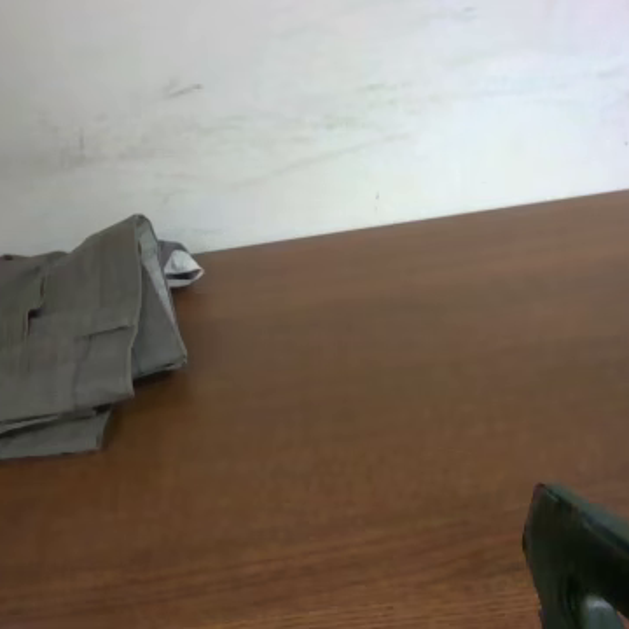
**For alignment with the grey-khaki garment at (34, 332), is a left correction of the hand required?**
yep

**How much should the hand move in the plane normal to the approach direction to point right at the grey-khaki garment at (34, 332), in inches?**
6.8 inches to the left / 5.2 inches down

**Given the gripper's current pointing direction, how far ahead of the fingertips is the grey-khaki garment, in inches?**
about 12.5 inches

